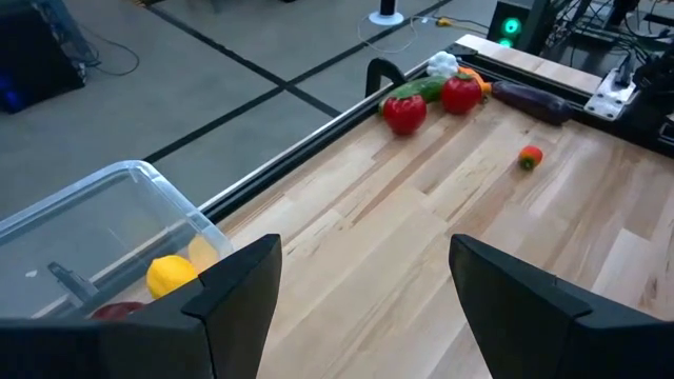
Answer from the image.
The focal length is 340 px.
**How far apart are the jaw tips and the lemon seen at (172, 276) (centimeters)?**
about 32.5 cm

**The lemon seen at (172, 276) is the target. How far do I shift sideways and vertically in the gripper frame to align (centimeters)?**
19.0 cm to the left, 15.4 cm down

